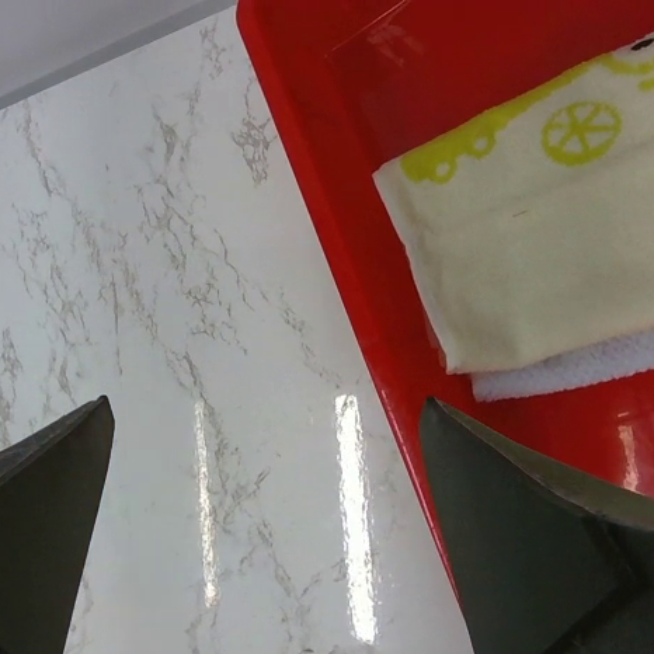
The red tray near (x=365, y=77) sits 0.351 meters from the camera.
Depth-wise, along the approach, the towel near (x=559, y=225) lies in front of the fingers by 0.135 meters.
In the photo, the red tray is found to the right of the gripper.
With the gripper as reference, the towel near (x=559, y=225) sits to the right.
